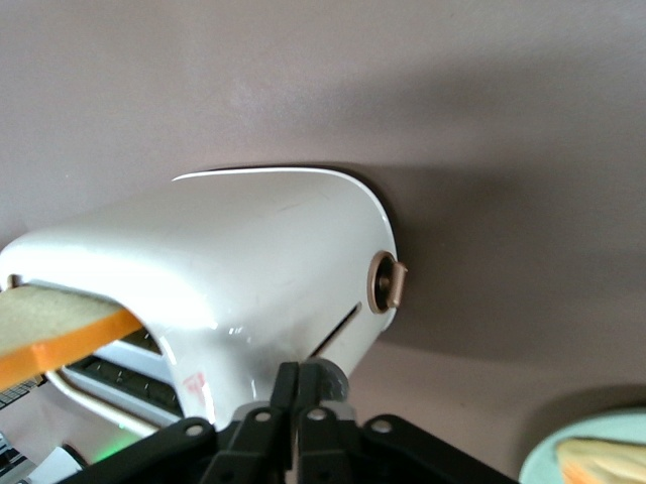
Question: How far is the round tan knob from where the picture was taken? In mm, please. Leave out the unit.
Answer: 241

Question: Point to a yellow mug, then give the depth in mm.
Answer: yellow mug not found

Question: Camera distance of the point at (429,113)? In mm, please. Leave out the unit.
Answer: 234

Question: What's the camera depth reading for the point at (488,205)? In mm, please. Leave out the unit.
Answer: 236

